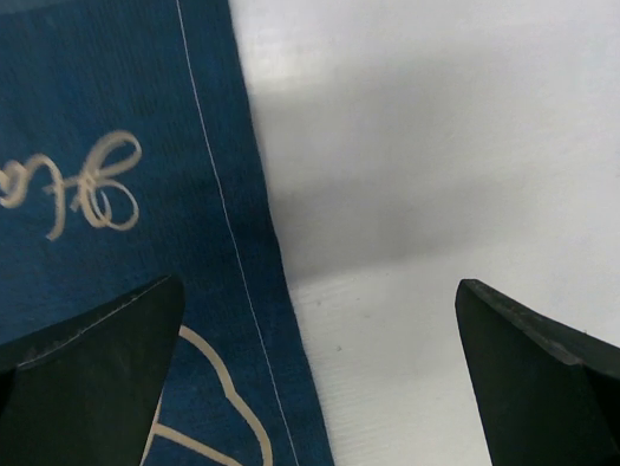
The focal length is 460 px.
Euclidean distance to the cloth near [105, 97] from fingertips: 4.2 inches
